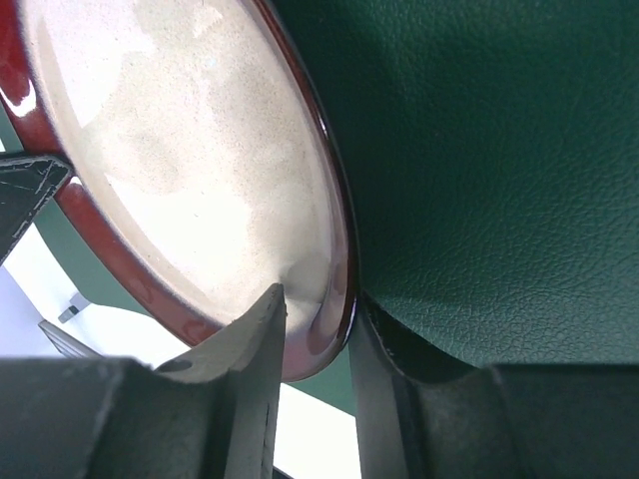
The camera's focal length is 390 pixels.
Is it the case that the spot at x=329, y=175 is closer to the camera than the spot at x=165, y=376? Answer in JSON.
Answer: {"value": false}
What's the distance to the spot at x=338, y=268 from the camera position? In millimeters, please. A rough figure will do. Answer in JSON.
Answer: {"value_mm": 129}
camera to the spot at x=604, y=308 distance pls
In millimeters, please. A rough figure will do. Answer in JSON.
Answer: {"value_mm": 101}
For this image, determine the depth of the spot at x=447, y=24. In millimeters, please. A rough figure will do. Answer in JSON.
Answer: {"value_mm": 89}
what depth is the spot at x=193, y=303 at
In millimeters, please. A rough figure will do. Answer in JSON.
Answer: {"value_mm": 223}
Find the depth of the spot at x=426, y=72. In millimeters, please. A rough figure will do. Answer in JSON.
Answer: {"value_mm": 97}
